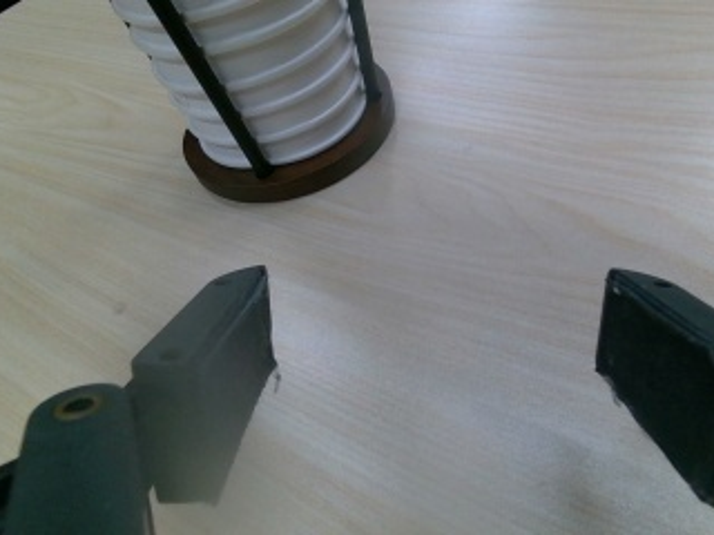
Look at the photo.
the point at (275, 139) camera depth (centimeters): 20.3
less depth (the point at (677, 110) vs the point at (27, 230)): point at (677, 110)
the point at (614, 264) distance from viewpoint (centimeters): 15.9
the point at (148, 134) depth estimate (centimeters): 28.1
the point at (523, 23) camera depth (centimeters): 25.9
